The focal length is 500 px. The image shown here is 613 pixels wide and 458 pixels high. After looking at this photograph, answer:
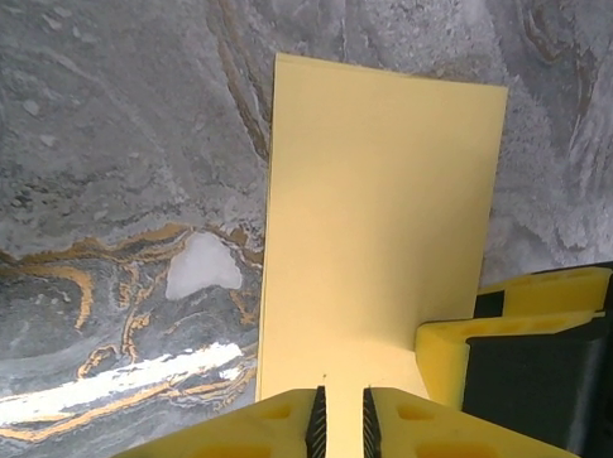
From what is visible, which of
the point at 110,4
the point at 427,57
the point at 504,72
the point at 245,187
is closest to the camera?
the point at 110,4

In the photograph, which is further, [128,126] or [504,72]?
[504,72]

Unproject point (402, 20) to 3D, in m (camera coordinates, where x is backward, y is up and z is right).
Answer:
(-0.152, 0.065, 0.030)

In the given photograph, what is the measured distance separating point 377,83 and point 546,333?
0.089 m

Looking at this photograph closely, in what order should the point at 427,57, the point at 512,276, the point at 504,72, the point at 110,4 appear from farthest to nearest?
the point at 512,276, the point at 504,72, the point at 427,57, the point at 110,4

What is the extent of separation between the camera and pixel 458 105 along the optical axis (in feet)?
0.576

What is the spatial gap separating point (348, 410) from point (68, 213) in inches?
4.71

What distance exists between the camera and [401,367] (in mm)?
193

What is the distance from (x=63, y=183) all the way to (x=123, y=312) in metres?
0.034

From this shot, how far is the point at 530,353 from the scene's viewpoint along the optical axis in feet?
0.438

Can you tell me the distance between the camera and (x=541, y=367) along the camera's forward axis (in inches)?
5.20

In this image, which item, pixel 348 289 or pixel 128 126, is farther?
pixel 348 289

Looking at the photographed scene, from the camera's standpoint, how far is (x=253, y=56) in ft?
0.414

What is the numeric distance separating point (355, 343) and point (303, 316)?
0.028 meters

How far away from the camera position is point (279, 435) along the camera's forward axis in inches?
2.81

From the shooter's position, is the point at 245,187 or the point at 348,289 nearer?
the point at 245,187

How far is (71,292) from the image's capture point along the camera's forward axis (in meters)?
0.115

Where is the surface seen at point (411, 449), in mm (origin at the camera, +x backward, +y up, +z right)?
(-67, -30, 14)

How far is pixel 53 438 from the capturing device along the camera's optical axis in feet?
0.395

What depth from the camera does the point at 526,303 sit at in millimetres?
193

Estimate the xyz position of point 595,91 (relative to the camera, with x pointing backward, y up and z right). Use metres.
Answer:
(-0.233, 0.068, 0.142)

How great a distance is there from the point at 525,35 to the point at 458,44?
1.64 inches

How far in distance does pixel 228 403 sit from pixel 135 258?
0.055 meters
